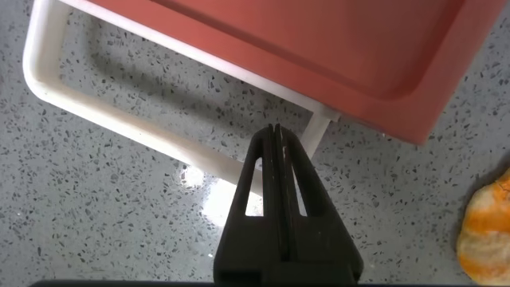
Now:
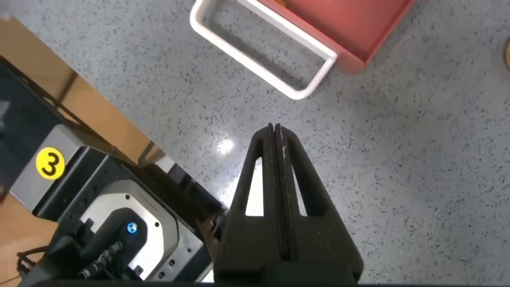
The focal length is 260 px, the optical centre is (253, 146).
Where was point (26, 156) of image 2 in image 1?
out of view
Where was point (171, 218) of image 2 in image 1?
out of view
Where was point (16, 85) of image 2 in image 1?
out of view
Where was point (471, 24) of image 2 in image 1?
[404, 213]
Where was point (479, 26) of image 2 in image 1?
[415, 215]
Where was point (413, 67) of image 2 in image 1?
hidden
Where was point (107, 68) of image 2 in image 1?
out of view
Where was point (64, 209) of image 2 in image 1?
out of view
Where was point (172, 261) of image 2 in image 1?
out of view
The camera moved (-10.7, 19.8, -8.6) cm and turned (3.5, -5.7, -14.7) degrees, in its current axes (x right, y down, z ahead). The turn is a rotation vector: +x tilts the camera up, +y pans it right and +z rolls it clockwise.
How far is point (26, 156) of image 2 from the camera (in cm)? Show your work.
Same point in image 1: out of view, so can't triangulate
Estimated depth ~ 39.4 cm
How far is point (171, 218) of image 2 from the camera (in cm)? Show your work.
Same point in image 1: out of view, so can't triangulate
Estimated depth ~ 38.7 cm
